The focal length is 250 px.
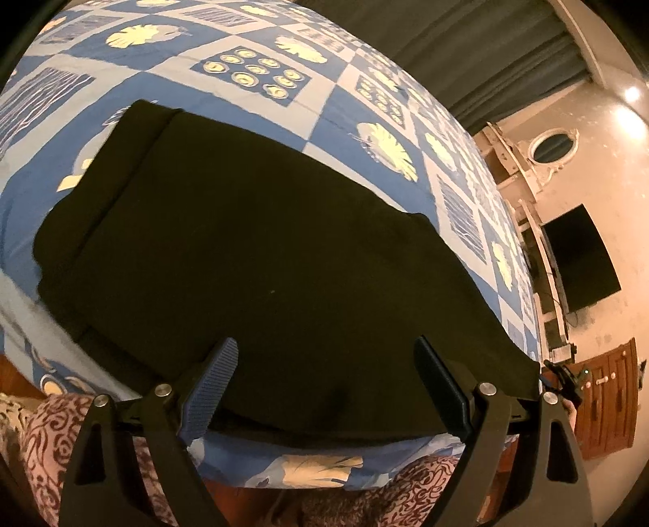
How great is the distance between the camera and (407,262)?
0.223m

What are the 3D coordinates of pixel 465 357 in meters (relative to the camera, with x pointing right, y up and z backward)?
(0.146, -0.088, -0.217)

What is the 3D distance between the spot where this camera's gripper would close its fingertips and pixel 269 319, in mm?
32

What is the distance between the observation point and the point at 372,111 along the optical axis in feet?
1.335

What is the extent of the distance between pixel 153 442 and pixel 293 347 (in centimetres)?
9.8

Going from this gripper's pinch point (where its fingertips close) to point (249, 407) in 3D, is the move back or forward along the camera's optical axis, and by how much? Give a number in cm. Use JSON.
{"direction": "back", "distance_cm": 2.0}

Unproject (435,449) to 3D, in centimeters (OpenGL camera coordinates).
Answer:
(13.7, -21.8, -22.7)

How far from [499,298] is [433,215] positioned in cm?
26.0

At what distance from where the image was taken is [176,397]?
0.207 ft

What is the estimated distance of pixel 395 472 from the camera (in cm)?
25.1

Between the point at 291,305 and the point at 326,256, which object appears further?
the point at 326,256

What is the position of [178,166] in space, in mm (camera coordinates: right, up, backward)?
(-91, 66, -125)

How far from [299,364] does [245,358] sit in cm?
3.1

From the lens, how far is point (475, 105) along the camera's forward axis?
2.152 meters

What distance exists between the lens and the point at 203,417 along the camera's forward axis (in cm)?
6.8

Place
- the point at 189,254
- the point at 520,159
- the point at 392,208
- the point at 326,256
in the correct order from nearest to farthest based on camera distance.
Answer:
the point at 189,254, the point at 326,256, the point at 392,208, the point at 520,159

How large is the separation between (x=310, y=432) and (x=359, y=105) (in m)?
0.487

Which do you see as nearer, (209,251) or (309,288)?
(209,251)

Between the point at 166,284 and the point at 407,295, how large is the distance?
0.178 m

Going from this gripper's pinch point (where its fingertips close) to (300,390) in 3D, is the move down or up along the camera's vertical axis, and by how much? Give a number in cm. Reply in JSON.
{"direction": "down", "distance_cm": 3.1}

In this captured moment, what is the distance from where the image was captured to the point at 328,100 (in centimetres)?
32.0

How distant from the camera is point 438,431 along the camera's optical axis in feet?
0.511

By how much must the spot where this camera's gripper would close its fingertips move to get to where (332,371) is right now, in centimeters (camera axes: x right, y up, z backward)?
(0.5, -2.5, -1.1)

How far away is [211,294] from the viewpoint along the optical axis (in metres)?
0.119

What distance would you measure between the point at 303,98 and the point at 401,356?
1.095 feet

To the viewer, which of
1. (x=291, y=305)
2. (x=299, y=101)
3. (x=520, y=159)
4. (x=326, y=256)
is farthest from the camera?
(x=520, y=159)

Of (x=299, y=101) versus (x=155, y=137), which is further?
(x=299, y=101)
